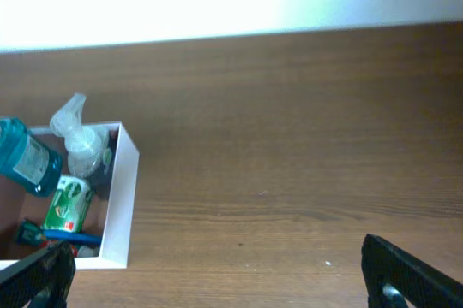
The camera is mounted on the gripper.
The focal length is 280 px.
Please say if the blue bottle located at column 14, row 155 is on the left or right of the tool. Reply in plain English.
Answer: Left.
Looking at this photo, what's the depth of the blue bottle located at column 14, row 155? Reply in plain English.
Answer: I'd say 37.2 centimetres.
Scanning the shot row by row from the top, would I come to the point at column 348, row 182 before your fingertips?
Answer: Yes.
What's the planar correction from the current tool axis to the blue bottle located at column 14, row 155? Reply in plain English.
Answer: You'd move 26.1 centimetres to the left and 8.6 centimetres down.
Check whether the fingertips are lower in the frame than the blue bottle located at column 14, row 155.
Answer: Yes.
